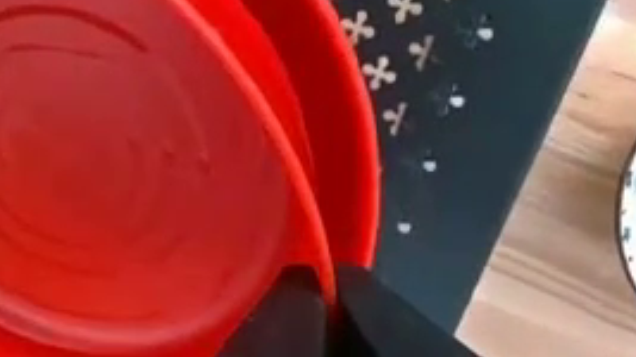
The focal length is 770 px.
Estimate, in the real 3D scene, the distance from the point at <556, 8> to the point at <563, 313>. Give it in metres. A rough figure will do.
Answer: 0.22
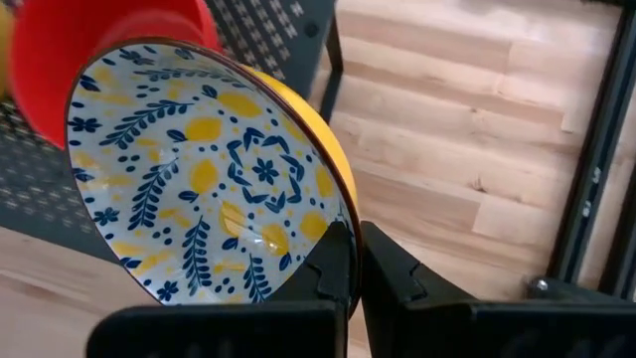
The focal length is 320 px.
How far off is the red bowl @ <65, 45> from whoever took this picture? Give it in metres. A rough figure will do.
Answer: 0.20
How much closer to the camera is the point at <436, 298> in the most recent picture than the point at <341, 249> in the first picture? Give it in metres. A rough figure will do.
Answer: 0.07
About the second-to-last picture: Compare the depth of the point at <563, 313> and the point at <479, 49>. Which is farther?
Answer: point at <563, 313>
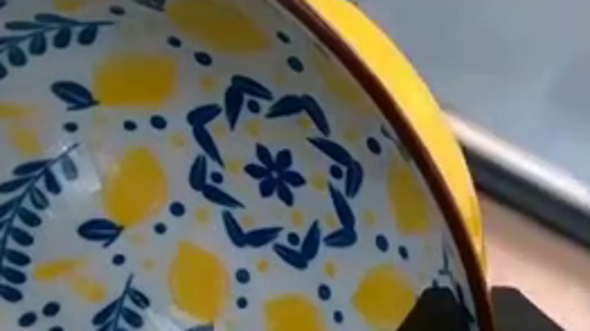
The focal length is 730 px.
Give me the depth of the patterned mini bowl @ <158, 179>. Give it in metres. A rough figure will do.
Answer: 0.15
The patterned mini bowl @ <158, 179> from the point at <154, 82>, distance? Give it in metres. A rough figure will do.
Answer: 0.02
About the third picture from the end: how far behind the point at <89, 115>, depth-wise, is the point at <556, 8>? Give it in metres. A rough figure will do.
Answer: 0.03
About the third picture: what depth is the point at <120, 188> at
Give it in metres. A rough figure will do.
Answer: 0.15
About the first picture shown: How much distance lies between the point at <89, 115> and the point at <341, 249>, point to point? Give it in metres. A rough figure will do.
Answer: 0.05
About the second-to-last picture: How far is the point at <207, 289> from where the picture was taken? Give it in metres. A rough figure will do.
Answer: 0.15
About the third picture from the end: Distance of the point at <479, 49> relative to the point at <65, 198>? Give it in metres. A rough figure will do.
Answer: 0.09
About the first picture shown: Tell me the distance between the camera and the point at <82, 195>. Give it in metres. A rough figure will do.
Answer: 0.15
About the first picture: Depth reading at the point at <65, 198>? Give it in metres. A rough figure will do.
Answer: 0.15
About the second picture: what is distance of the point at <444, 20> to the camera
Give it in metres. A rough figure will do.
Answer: 0.36
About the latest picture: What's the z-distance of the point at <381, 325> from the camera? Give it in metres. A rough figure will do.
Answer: 0.13
